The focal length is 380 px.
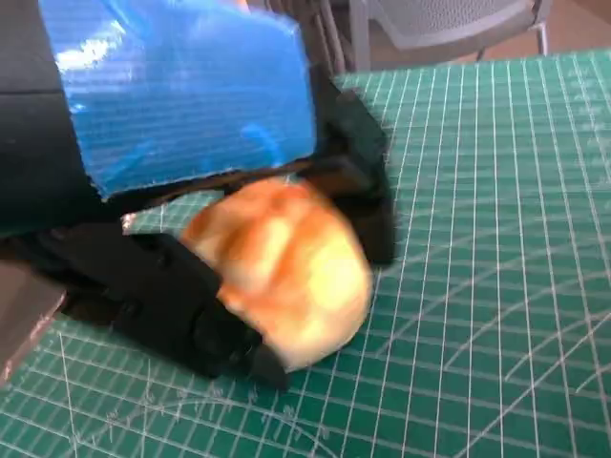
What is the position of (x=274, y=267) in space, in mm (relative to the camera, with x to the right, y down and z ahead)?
(-10, 12, 123)

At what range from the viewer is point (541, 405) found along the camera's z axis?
0.395 ft

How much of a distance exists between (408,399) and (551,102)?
19.7 cm

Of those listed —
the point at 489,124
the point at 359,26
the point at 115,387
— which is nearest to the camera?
the point at 115,387

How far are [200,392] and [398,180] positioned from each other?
0.144m

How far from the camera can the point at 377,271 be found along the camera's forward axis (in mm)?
170

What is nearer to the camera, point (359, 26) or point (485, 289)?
point (485, 289)

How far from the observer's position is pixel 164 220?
22.9cm

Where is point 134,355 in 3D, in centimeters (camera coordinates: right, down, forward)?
(-7.8, 5.7, 17.0)

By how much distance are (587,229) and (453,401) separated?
0.318ft

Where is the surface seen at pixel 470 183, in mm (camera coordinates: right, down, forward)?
(86, -25, 193)

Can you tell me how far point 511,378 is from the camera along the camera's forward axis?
0.419 feet

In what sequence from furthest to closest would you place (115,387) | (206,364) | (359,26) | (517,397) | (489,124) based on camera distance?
(359,26)
(489,124)
(115,387)
(517,397)
(206,364)

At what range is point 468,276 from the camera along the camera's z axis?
15.8 centimetres

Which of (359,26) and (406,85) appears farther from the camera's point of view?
(359,26)

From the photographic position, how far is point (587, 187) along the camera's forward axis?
6.83 inches

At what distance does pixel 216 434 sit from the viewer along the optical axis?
13.8 centimetres

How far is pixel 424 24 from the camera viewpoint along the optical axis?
2.577 feet

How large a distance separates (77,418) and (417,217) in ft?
0.580

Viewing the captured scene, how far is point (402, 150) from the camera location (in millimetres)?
224

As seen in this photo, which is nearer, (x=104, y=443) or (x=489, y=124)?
(x=104, y=443)

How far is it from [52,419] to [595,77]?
34.1 centimetres

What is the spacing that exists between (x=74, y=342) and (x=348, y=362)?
0.447 feet
